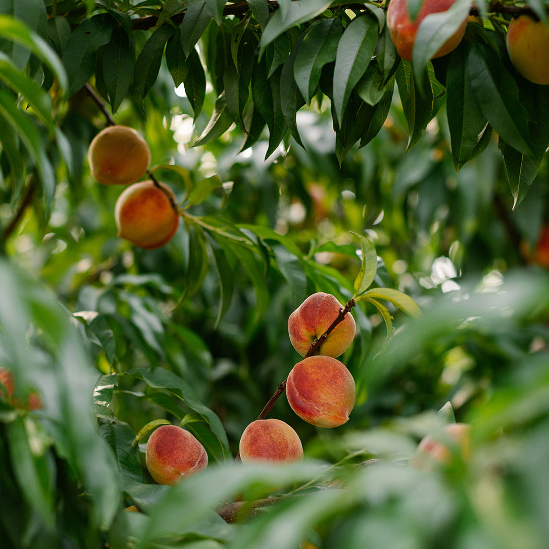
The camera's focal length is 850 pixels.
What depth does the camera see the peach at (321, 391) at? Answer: The peach at (321, 391) sits about 0.727 m away.
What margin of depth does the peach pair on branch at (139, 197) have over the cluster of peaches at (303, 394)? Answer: About 0.269 m.
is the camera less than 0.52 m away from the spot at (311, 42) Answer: no
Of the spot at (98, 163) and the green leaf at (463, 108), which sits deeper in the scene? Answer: The spot at (98, 163).
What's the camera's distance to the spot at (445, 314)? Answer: About 0.481 m.
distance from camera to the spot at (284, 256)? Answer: It's roughly 0.932 m from the lens.
